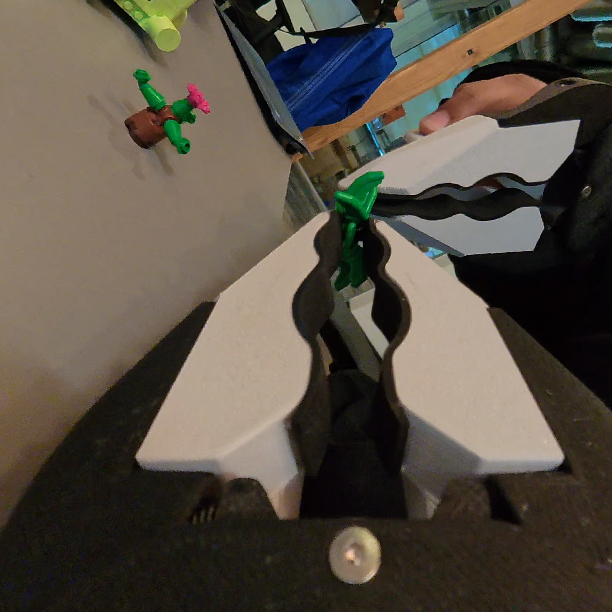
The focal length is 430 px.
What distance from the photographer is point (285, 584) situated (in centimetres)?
5.2

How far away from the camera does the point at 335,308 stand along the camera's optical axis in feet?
1.59

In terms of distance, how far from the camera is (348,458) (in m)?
0.23

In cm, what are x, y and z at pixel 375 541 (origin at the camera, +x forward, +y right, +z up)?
(5.4, 0.9, -2.8)

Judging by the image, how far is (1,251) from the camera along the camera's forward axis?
0.416 ft

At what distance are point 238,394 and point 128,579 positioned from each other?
2.9 cm

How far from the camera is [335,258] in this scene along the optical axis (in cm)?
12.0

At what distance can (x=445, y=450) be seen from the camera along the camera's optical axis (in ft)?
0.22

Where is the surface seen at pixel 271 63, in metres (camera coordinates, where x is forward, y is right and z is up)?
(1.864, -0.134, 1.093)

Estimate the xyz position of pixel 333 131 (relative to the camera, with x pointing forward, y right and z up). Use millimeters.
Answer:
(2686, 208, 1139)

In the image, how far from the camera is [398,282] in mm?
100

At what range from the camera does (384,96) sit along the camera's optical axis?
2.60 metres

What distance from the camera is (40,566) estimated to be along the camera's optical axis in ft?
0.20
